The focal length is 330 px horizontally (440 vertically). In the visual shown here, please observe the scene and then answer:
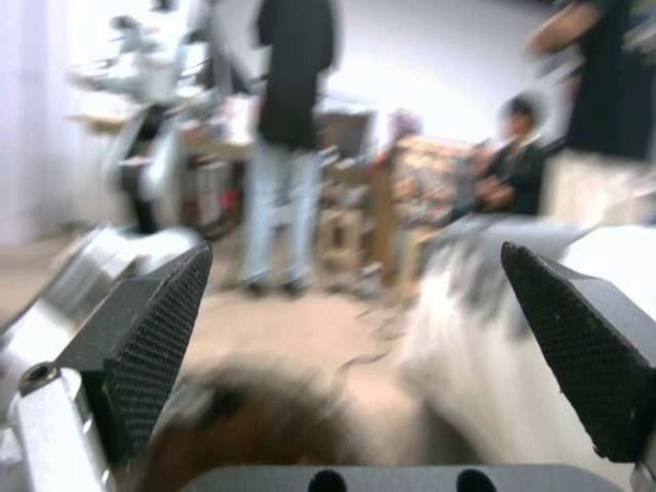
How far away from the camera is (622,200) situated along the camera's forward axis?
1.053 m

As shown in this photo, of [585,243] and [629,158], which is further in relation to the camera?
[629,158]

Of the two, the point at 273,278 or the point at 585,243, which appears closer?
the point at 585,243

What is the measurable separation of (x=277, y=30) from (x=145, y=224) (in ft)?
3.203

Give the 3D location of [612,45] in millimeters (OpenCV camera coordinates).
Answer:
(864, -466, 1016)

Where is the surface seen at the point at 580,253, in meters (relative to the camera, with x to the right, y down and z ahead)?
(0.327, 0.007, 0.434)

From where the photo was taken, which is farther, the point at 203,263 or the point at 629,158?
the point at 629,158

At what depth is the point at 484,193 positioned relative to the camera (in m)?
2.110

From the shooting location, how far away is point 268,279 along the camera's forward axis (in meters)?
2.209

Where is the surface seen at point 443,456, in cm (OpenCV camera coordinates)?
(28.9, 41.0, 85.8)

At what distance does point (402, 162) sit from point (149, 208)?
1.399 metres

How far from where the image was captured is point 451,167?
1.988m

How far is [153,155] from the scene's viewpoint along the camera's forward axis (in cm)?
162.7

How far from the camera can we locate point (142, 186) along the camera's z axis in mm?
1566

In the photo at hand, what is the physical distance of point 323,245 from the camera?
259.5 cm

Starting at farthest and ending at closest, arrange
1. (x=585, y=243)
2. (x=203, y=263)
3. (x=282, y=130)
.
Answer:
(x=282, y=130) > (x=585, y=243) > (x=203, y=263)

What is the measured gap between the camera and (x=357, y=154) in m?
2.707

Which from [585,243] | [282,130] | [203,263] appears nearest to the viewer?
[203,263]

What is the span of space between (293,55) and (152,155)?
79.0 centimetres

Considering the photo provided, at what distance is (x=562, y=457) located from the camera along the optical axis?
39.8cm

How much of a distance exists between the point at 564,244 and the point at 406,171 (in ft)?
5.136

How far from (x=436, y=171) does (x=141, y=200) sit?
1614mm

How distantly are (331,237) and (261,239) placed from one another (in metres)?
0.876
